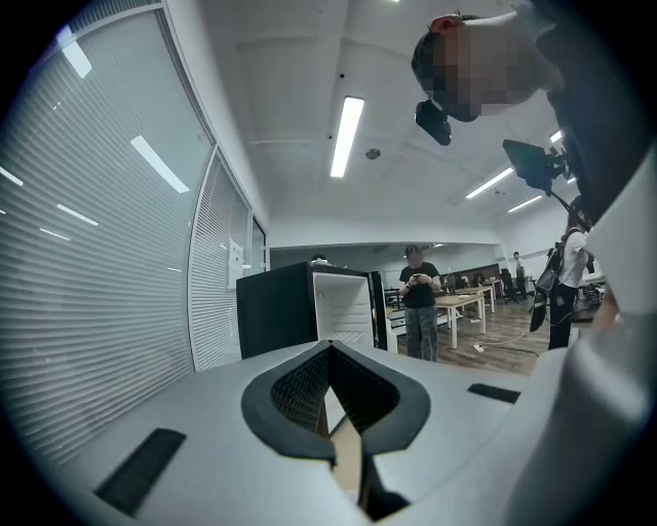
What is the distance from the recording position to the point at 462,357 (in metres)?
1.680

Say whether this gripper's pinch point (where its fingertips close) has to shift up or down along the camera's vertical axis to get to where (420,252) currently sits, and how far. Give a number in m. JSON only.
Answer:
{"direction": "up", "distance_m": 0.208}

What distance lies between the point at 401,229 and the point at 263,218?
301.7 centimetres

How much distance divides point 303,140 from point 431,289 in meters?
2.850

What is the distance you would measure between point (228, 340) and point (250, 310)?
978 mm

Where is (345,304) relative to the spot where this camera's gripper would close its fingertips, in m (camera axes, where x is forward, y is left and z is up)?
(0.584, -0.069, -0.122)

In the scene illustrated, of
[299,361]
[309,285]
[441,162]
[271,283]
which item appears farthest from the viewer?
[441,162]

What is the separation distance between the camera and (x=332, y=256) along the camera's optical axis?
4.485 meters

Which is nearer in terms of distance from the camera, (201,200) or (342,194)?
(201,200)

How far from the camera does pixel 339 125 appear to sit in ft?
4.419

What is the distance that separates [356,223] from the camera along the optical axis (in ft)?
10.818

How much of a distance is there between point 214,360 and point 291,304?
1.002m

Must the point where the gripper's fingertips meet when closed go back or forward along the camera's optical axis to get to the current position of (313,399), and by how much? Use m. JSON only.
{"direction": "back", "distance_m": 0.028}

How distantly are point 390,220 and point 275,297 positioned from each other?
3630 mm

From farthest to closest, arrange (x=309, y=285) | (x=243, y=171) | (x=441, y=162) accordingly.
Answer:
(x=441, y=162), (x=243, y=171), (x=309, y=285)

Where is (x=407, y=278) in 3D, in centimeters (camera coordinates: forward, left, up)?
(162.5, -87.5, -14.2)

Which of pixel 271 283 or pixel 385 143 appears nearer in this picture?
pixel 271 283

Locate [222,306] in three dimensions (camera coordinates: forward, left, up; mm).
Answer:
(1081, 845, -322)

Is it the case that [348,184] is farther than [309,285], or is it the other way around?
[348,184]

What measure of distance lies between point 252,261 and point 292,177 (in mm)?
1930

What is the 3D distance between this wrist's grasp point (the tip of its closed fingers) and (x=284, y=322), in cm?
28.2

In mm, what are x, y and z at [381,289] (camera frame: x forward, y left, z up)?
(642, -226, -98)

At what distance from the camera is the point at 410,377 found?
0.059 m

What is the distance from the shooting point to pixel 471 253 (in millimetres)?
4719

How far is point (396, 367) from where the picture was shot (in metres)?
0.069

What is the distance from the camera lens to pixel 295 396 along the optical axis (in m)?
0.069

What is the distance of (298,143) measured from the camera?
2.149m
